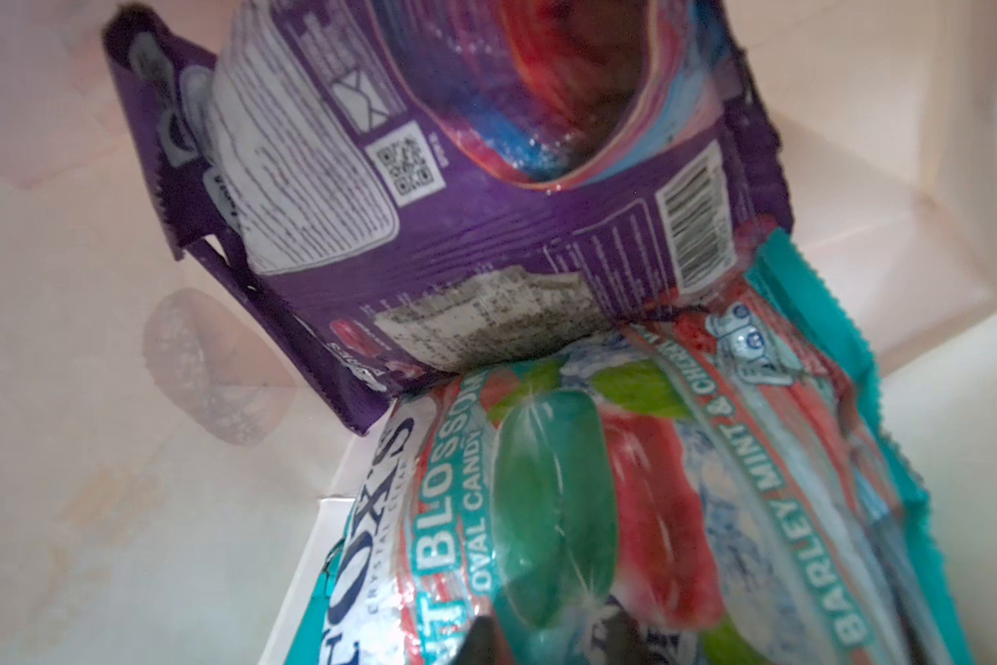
Query: If you start at the teal packet seen at <604, 486> and move toward the purple packet seen at <468, 220> in the picture, do you go down or up?
Result: up
Query: which way from the purple packet seen at <468, 220> are the jaws in the image, right or left?
Result: right
Query: Judging by the picture, is the gripper right of the teal packet seen at <604, 486> or left of it?
Result: left
